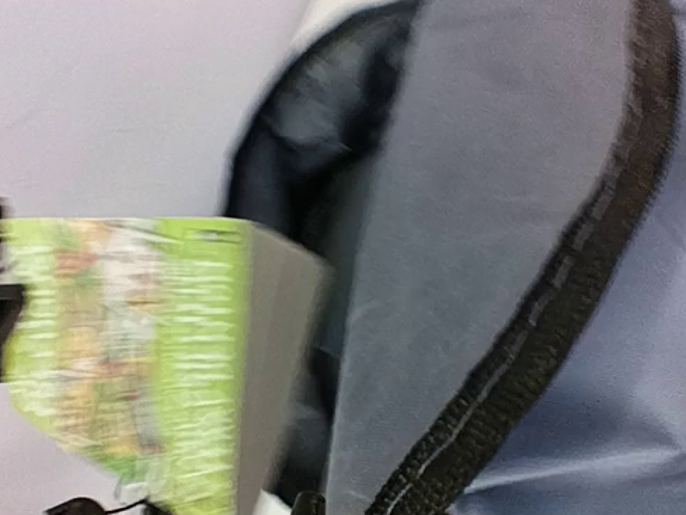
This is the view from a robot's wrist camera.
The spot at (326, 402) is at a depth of 31.8 cm.
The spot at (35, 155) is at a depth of 46.6 cm.
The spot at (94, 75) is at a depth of 48.0 cm.
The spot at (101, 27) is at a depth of 46.7 cm.
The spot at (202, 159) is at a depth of 58.6 cm.
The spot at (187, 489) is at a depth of 18.9 cm.
